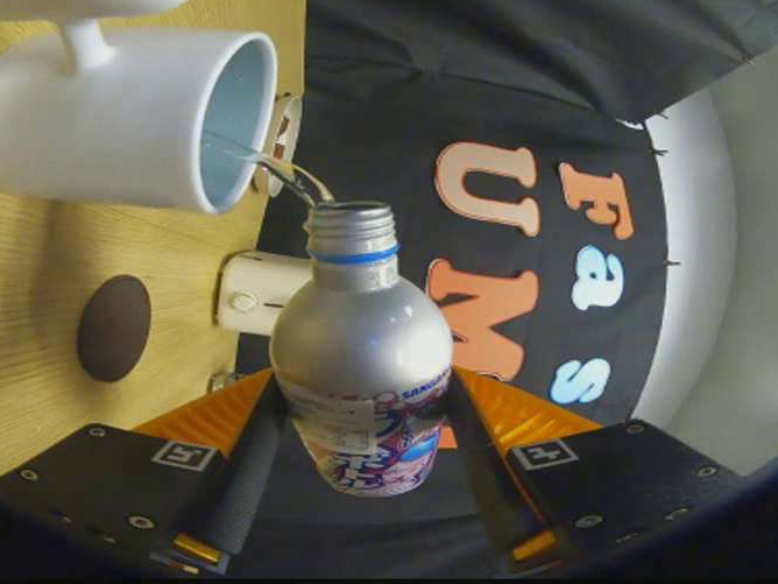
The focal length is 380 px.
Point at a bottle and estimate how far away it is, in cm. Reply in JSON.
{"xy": [363, 343], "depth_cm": 10.8}
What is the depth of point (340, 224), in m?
0.110
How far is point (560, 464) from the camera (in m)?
0.064
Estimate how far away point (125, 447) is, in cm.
6.8
